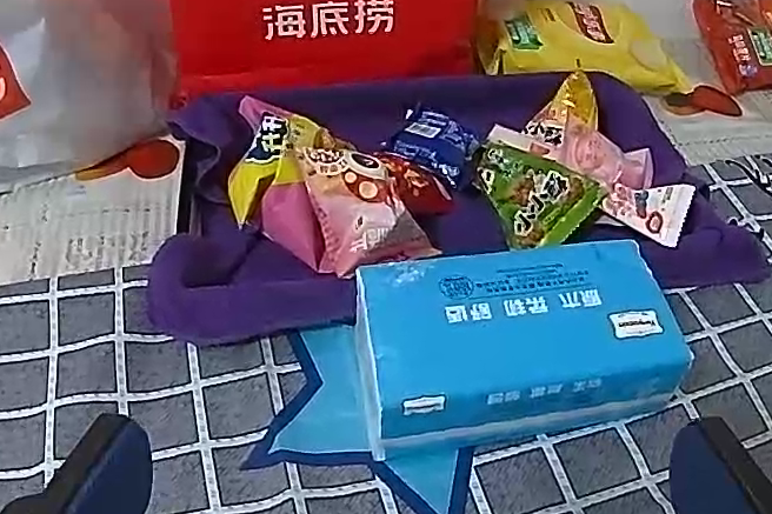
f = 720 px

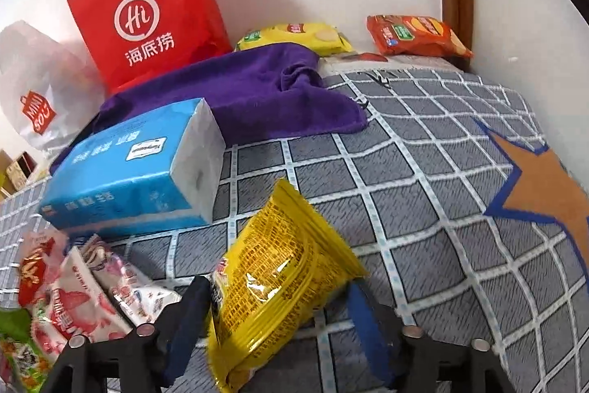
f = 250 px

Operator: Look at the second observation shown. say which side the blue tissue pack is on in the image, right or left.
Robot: left
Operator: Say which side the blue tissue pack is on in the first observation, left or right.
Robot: right
